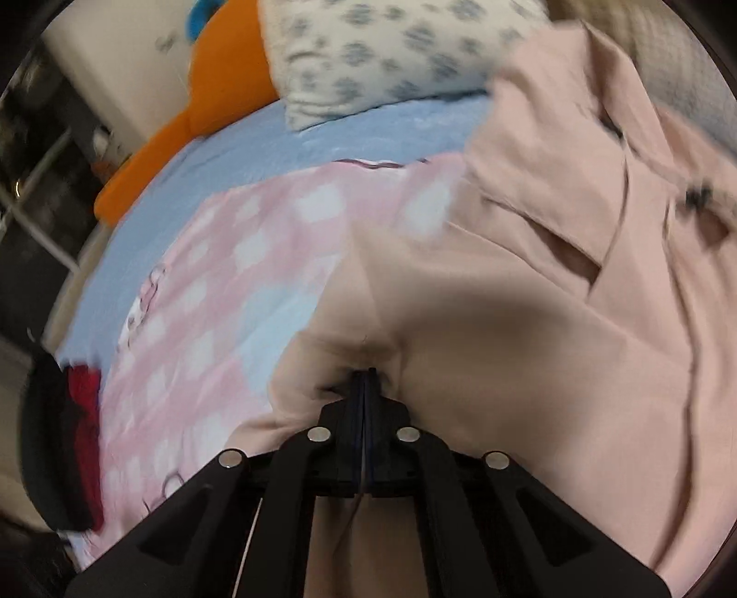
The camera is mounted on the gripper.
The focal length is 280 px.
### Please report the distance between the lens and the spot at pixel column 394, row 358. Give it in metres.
Depth: 0.111 metres.

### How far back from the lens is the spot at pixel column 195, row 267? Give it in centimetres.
Roughly 27.5 centimetres.

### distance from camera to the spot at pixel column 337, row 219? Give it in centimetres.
Its depth is about 21.4 centimetres.

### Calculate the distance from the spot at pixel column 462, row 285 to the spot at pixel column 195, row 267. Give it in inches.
The distance is about 11.5 inches.

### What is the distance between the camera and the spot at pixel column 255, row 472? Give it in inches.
2.5 inches.

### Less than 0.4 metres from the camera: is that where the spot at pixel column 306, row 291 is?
yes

